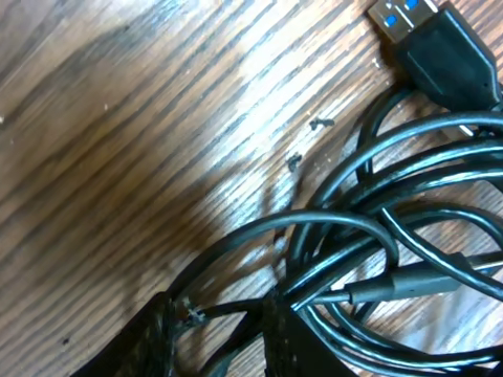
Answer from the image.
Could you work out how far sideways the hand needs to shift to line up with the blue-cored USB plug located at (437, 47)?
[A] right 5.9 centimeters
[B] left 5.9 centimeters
[A]

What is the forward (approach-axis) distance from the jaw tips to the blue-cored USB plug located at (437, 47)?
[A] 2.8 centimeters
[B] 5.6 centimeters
[A]

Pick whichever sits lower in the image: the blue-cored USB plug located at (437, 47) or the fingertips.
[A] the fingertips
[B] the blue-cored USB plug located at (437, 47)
[A]

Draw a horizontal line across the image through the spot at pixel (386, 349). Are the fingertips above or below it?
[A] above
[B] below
[A]

